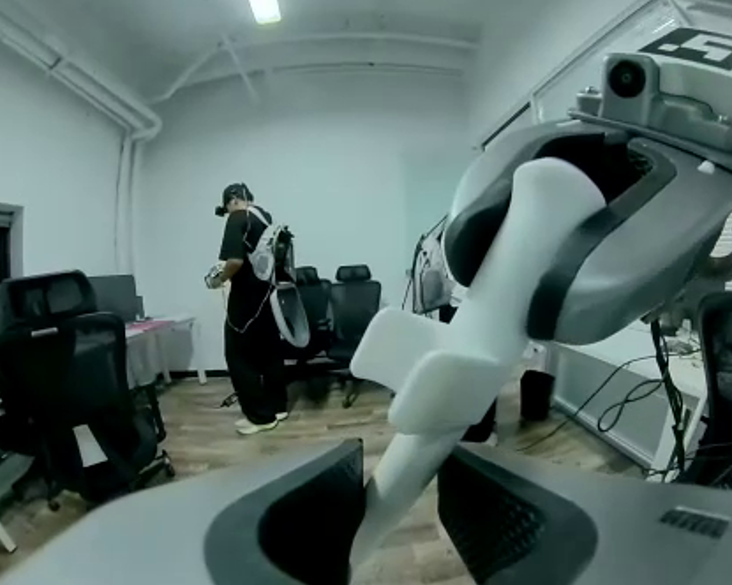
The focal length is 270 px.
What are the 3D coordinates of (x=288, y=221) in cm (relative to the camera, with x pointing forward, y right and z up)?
(268.7, -79.9, 73.1)

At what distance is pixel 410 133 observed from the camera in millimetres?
2644

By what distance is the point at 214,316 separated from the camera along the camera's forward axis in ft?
8.96

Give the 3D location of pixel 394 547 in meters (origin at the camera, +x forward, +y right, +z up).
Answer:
(0.786, 0.076, -1.004)

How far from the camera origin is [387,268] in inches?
107.95

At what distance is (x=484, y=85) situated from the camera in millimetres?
2177

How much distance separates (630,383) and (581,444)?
48.2cm

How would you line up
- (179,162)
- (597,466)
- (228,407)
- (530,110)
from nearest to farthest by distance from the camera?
(597,466) < (530,110) < (228,407) < (179,162)

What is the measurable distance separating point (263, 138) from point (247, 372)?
2359 mm

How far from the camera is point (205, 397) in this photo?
7.540 feet

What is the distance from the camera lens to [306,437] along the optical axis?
1622mm

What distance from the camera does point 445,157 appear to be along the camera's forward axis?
8.730 ft

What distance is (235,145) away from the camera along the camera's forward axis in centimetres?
259.6

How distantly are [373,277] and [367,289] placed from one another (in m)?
0.20

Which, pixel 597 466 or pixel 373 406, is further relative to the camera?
pixel 373 406

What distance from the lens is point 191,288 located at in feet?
8.81

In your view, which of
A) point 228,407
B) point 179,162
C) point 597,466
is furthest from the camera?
point 179,162

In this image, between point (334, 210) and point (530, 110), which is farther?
point (334, 210)

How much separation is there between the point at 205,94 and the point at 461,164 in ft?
9.99

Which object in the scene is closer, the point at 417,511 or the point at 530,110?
the point at 417,511

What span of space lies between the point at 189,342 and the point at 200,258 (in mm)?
952

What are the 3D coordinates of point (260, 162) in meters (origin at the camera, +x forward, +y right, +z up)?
(2.626, -1.129, 1.357)

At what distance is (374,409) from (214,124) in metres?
3.34
